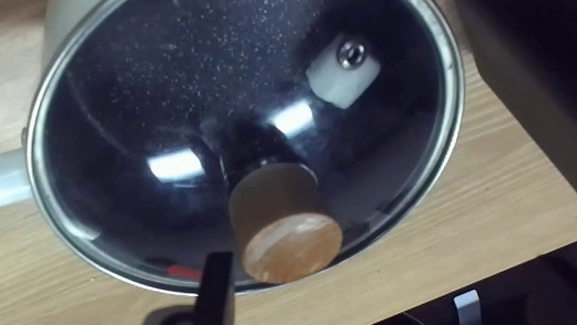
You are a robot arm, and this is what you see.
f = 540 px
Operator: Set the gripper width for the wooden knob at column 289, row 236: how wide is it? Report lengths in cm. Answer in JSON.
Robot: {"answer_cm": 3.1}
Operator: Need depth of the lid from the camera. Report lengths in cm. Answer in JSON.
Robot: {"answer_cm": 18.1}
